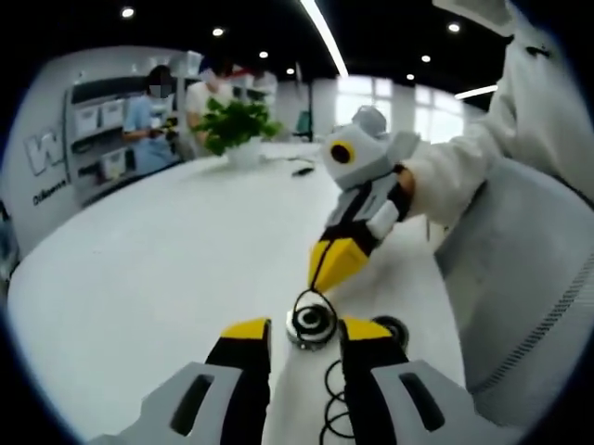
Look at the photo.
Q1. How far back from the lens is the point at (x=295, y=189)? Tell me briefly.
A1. Looks like 50.2 centimeters.

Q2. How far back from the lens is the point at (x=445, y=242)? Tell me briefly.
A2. Looks like 25.2 centimeters.

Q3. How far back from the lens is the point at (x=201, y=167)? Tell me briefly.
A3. Looks like 87.5 centimeters.

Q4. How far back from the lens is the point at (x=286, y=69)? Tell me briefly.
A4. Looks like 377.8 centimeters.

